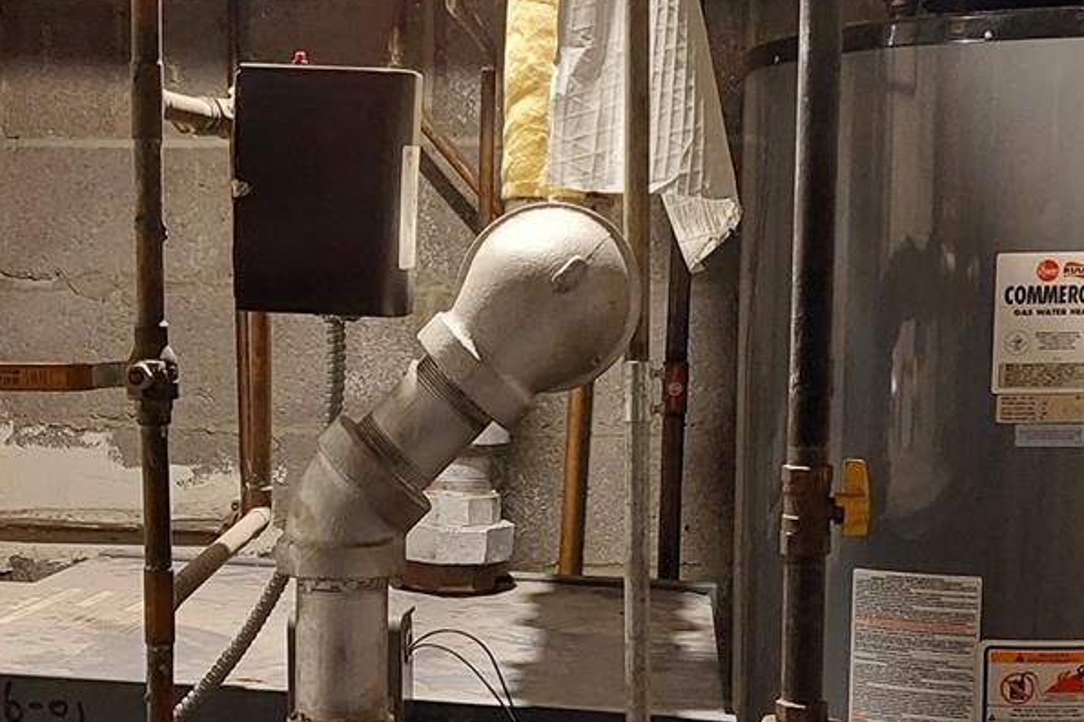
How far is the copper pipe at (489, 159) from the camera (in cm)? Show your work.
Edge pixels: (491, 64), (487, 224)
True size ≈ 19.0 cm
Size in the image = √((491 - 487)² + (224 - 64)²) = 160 px
Focal length ≈ 1940 px
Distance from the camera = focal length × true size / size in the image = 1940 × 19.0 / 160 = 230.4 cm
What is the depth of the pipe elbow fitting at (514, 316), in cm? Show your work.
Edge pixels: (443, 383), (617, 231)
True size ≈ 14.7 cm
Size in the image = √((617 - 443)² + (383 - 231)²) = 231 px
Distance from the camera = focal length × true size / size in the image = 1940 × 14.7 / 231 = 123.5 cm
